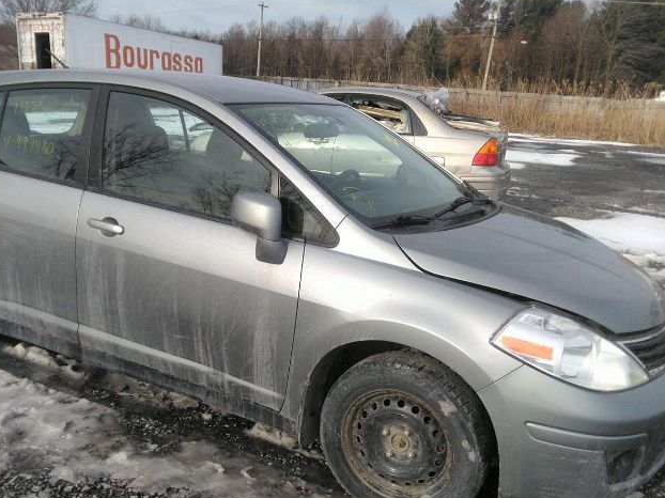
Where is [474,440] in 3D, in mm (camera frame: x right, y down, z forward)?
(538, 732, 2272)

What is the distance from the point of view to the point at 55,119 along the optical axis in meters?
3.32

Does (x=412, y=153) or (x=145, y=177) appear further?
(x=412, y=153)

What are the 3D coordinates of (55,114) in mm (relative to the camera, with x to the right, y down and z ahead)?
(-1559, -753, 3329)

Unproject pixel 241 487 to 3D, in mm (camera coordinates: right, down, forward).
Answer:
(-405, 1058, 2585)

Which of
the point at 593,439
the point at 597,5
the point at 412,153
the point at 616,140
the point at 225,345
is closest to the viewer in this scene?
the point at 593,439

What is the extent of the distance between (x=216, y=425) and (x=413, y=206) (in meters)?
1.53

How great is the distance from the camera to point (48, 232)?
3.08 m

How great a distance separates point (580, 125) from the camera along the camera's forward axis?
25.6 metres

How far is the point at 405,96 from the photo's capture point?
8.26 m

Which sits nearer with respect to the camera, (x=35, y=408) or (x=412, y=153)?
(x=35, y=408)

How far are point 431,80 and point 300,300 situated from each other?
121 ft

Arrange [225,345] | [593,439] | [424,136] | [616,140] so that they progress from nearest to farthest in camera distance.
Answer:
[593,439] → [225,345] → [424,136] → [616,140]

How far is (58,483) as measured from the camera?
251cm

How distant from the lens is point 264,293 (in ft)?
8.42

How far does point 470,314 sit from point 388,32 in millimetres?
62641

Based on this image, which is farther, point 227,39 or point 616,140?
point 227,39

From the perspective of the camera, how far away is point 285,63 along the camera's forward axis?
60.4m

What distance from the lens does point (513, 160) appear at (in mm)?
15963

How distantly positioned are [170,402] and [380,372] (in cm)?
147

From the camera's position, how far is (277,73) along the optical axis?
60.6 meters

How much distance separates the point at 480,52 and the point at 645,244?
184ft

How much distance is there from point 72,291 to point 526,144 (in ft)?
66.6
